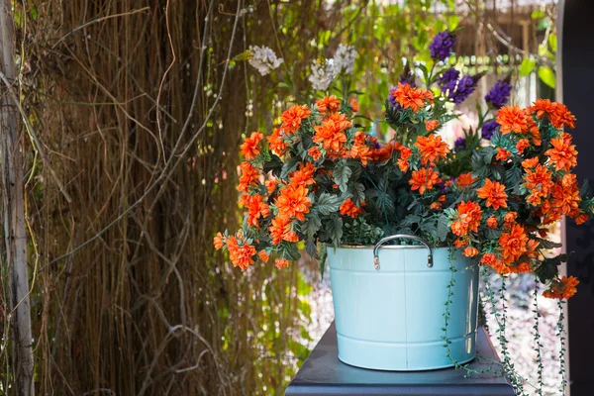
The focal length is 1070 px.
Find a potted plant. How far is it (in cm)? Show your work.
Pixel: (411, 210)
Endpoints: (215, 240), (586, 189)
Span in the image = √((586 - 215)² + (240 - 189)²) = 374 px
True span ≈ 74.9 cm
Depth = focal length × true span / span in the image = 1070 × 74.9 / 374 = 214.3 cm
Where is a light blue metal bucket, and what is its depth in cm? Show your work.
Pixel: (403, 305)
Endpoints: (332, 289), (474, 321)
Span in the image = √((474 - 332)² + (321 - 289)²) = 146 px
True span ≈ 29.3 cm
Depth = focal length × true span / span in the image = 1070 × 29.3 / 146 = 214.7 cm
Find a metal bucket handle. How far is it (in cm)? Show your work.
Pixel: (396, 238)
Endpoints: (373, 247), (430, 247)
Span in the image = 430 - 373 = 57 px
True span ≈ 11.1 cm
Depth = focal length × true span / span in the image = 1070 × 11.1 / 57 = 208.4 cm
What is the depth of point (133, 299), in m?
2.951
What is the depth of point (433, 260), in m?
2.114
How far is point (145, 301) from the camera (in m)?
2.921
